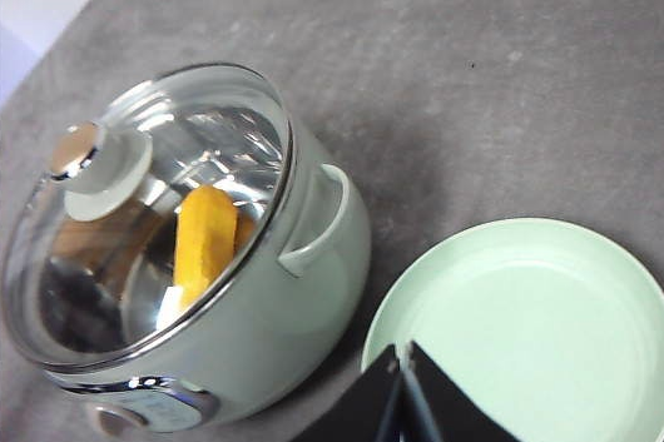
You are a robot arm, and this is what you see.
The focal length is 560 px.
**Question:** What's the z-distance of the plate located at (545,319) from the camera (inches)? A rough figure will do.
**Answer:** The z-distance from the camera to the plate is 15 inches.

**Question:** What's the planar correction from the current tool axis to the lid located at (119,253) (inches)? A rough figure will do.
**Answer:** The in-plane displacement from the gripper axis to the lid located at (119,253) amounts to 9 inches left and 4 inches down.

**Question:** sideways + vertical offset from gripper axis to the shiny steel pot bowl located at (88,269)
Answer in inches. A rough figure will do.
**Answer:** To line the gripper up with the shiny steel pot bowl located at (88,269) in its own frame, it should move 9 inches left and 4 inches down.

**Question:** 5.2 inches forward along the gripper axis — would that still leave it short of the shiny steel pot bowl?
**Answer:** Yes.

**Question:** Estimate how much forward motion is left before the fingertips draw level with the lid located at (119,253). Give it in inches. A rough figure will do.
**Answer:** The lid located at (119,253) lies ahead of the gripper tips, along the gripper axis, by 12 inches.

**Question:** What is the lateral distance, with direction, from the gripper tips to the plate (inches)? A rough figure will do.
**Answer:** The lateral move that lines the hand up with the plate is 4 inches right.

